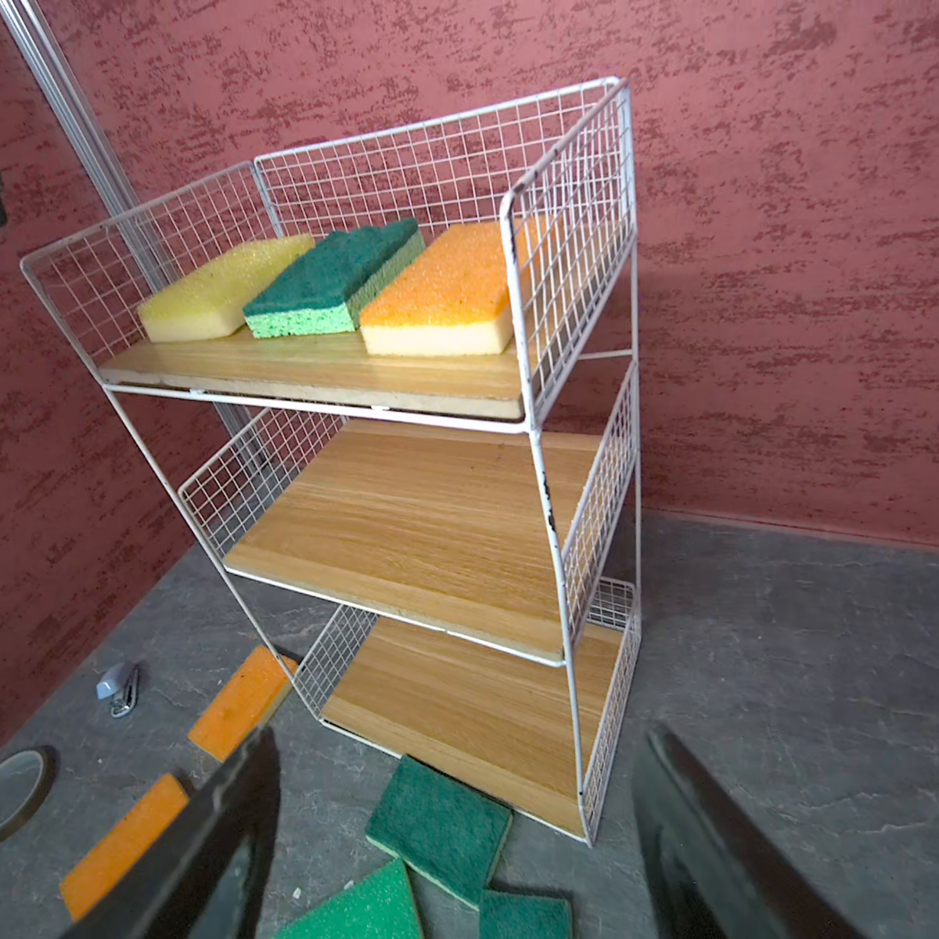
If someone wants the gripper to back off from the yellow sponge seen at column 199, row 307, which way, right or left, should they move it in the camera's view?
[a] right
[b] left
[a]
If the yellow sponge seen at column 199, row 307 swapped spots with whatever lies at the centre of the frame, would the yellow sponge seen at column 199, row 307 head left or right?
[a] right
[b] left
[a]
